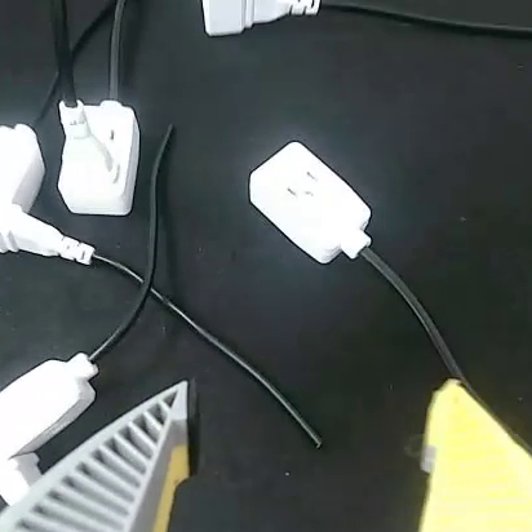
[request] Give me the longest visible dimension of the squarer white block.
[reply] 5.3 centimetres.
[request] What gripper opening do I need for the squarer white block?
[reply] 3.4 centimetres.
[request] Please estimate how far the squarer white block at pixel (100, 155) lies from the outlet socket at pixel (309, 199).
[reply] 9.2 centimetres.
